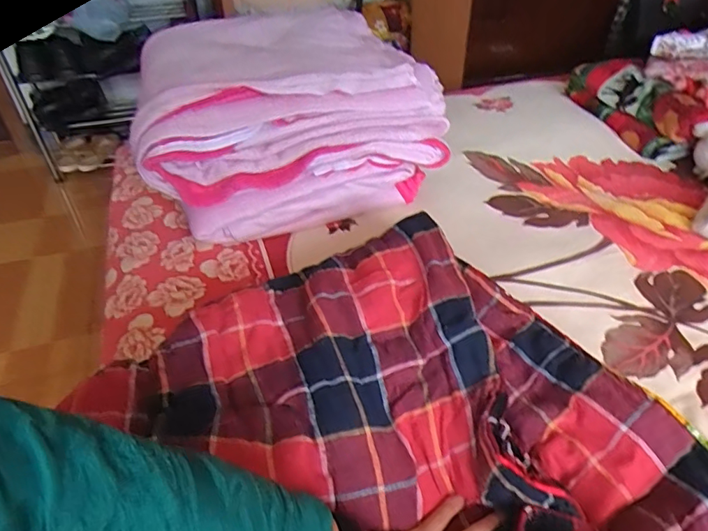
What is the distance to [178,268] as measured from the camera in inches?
28.66

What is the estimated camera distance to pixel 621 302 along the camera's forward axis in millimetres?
676

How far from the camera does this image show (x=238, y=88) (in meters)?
0.689

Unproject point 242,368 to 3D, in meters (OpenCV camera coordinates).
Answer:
(-0.112, 0.103, 0.514)

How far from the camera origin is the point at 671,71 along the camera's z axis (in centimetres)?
102.8

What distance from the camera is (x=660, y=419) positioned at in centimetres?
47.3

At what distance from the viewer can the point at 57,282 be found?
1487mm

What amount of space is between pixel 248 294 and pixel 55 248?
3.624 ft

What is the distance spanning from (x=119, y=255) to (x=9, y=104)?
133.3 centimetres

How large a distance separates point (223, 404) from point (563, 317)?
0.433 metres

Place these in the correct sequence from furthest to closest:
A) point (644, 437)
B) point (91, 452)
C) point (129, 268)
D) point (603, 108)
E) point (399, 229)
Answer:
point (603, 108)
point (129, 268)
point (399, 229)
point (644, 437)
point (91, 452)

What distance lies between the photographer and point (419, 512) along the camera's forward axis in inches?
18.15

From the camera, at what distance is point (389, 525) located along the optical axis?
0.446 m

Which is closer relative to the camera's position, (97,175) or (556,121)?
(556,121)

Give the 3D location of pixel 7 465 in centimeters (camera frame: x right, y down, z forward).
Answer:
(-14.7, 8.5, 21.9)

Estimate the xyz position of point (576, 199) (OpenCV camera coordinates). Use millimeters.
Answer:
(388, -115, 879)

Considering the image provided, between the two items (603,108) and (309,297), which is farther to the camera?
(603,108)

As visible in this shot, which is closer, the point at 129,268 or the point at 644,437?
the point at 644,437

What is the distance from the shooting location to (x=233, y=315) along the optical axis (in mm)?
547

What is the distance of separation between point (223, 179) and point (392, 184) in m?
0.260

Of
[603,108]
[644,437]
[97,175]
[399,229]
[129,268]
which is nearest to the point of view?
[644,437]

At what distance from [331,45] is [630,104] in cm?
64.6

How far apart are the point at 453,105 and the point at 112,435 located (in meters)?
1.069
